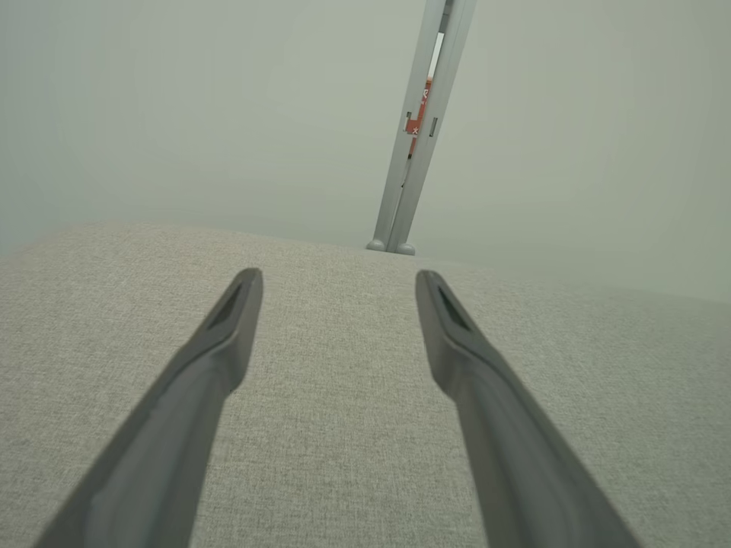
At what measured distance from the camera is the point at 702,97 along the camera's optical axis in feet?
2.37

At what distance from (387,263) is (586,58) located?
1.835 ft

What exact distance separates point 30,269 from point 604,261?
1.03m

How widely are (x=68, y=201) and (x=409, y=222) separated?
0.70 meters

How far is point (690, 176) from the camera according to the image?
80.4cm

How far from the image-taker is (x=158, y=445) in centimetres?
5.9

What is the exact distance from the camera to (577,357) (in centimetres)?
34.0

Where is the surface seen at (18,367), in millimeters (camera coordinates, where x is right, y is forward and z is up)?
(-224, 215, -62)

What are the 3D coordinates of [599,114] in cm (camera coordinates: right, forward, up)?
(43.7, 71.6, 29.9)

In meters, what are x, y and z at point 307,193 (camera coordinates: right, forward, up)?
(-0.115, 0.730, 0.162)

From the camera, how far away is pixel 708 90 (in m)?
0.72

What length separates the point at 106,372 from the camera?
226 mm

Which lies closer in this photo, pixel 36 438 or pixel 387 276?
pixel 36 438

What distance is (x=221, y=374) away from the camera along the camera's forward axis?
76mm

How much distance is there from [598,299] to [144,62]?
768 mm

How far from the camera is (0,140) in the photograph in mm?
604

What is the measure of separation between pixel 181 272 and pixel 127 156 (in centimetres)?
47.5

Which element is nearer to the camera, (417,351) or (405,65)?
(417,351)

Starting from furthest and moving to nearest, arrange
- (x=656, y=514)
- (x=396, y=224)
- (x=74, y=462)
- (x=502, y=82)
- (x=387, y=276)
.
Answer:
(x=396, y=224) → (x=502, y=82) → (x=387, y=276) → (x=656, y=514) → (x=74, y=462)

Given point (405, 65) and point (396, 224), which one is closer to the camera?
point (405, 65)

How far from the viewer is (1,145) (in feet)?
2.00

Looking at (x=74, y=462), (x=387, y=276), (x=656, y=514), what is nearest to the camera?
(x=74, y=462)

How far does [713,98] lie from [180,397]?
3.352 ft
